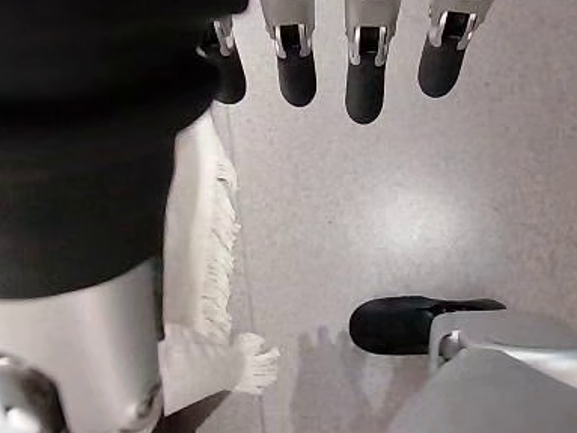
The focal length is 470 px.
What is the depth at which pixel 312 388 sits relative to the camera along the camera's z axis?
62.6 centimetres

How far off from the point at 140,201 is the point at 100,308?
16 mm

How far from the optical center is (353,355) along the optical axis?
24.60 inches

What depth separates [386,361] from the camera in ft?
2.020

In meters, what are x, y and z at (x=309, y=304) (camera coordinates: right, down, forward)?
(0.029, 0.120, 0.648)

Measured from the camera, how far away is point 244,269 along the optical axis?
0.674 m

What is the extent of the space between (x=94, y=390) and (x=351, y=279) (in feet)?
1.923

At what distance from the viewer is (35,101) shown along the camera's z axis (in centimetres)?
5.1

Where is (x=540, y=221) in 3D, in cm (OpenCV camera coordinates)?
(33.1, 0.6, 61.7)

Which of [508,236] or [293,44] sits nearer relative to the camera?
[293,44]

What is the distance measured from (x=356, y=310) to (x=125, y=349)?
582 millimetres

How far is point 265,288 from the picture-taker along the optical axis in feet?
2.176

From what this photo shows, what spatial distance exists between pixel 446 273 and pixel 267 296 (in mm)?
244

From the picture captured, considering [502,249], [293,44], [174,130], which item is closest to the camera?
[174,130]

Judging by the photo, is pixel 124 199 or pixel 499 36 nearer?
pixel 124 199

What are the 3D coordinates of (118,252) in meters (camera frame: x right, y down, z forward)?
(-0.023, 0.005, 0.065)

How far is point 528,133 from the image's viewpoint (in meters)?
0.643

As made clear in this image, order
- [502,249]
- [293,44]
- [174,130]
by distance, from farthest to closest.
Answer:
[502,249] > [293,44] > [174,130]

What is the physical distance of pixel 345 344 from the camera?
629 millimetres

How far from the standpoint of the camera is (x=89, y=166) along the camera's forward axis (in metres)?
0.057
